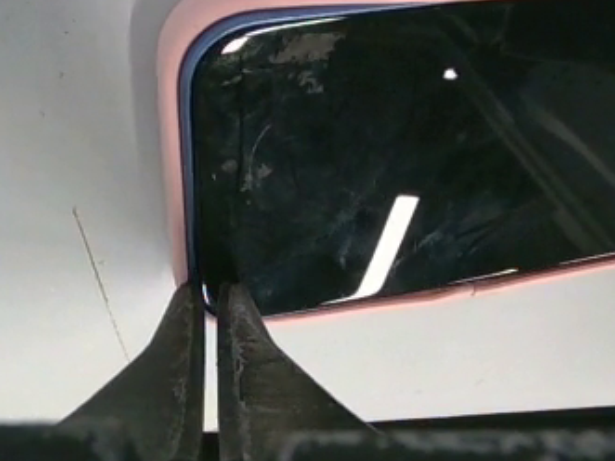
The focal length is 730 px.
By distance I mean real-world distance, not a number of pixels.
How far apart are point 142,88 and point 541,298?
11.8 centimetres

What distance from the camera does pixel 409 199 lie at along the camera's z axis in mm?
143

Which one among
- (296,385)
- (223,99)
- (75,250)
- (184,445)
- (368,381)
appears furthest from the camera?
(368,381)

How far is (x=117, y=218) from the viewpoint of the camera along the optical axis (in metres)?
0.139

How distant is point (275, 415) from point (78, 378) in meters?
0.094

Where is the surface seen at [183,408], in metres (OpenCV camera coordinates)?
(-0.015, 0.021, 0.084)

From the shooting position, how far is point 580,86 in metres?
0.137

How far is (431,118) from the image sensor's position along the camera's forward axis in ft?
0.433

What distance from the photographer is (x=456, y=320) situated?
7.39 inches

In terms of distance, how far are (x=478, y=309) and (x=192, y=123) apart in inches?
3.92

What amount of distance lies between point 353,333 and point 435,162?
58 mm

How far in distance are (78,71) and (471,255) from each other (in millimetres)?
89

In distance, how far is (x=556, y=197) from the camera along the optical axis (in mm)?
154

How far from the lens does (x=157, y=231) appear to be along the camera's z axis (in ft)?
0.470

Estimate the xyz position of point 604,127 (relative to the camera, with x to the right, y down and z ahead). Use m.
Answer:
(0.056, -0.020, 0.145)

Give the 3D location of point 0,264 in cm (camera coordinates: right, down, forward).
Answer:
(-6.0, 0.7, 13.7)

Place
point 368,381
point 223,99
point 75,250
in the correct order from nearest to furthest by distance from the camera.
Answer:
1. point 223,99
2. point 75,250
3. point 368,381

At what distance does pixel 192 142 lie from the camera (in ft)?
0.398

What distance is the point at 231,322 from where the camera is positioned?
4.67 inches

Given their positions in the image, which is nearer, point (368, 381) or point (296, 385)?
point (296, 385)

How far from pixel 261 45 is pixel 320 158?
1.00 inches

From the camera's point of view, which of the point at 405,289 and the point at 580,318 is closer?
the point at 405,289

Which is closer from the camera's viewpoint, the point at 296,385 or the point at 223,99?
the point at 296,385
